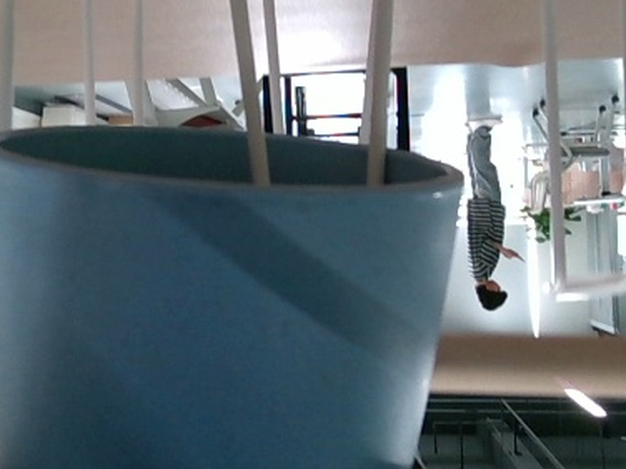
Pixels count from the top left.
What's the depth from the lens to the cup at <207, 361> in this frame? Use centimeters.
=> 7.5 cm
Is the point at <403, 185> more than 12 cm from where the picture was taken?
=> No
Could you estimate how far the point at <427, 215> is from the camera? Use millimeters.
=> 83 mm
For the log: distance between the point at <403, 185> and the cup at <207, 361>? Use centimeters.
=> 3.2 cm
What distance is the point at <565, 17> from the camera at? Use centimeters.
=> 43.2 cm
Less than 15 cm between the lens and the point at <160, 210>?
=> Yes
